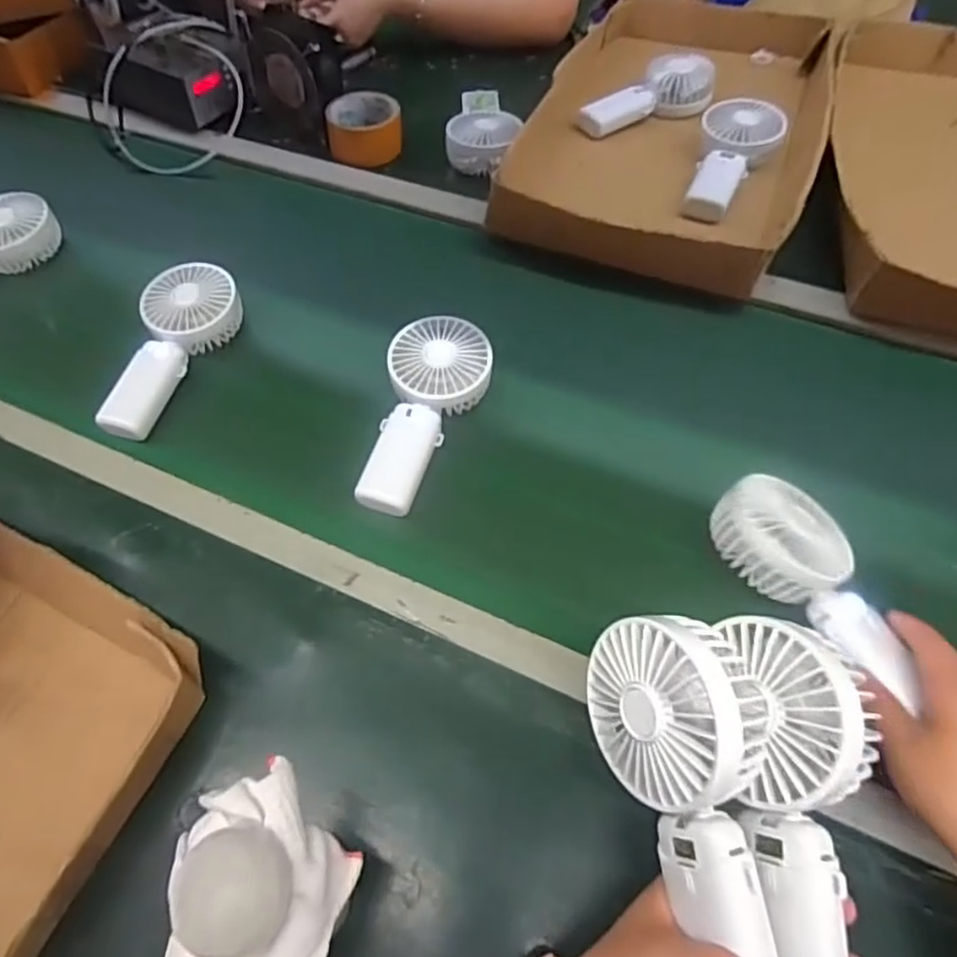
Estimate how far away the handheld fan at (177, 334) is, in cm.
61.2
